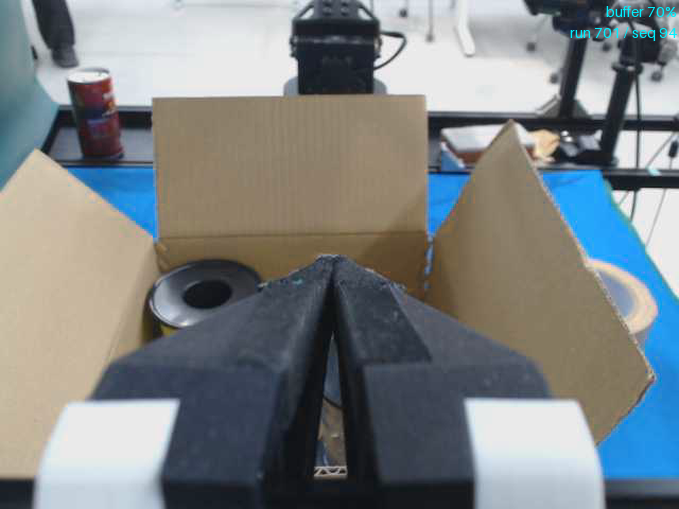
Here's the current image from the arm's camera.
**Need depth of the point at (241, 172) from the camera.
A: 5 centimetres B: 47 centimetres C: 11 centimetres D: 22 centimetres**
B: 47 centimetres

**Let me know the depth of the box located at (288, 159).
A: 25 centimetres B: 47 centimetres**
B: 47 centimetres

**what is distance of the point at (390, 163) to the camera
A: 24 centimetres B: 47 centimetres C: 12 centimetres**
B: 47 centimetres

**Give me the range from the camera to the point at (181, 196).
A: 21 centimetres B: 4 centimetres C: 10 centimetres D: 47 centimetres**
D: 47 centimetres

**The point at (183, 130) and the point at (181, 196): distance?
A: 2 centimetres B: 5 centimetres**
B: 5 centimetres

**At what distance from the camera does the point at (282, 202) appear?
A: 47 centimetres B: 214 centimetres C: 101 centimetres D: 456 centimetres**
A: 47 centimetres

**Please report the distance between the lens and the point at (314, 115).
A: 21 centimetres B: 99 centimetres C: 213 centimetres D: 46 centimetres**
D: 46 centimetres

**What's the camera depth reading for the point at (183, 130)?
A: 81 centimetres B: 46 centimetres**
B: 46 centimetres

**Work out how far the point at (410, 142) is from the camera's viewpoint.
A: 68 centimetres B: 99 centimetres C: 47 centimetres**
C: 47 centimetres

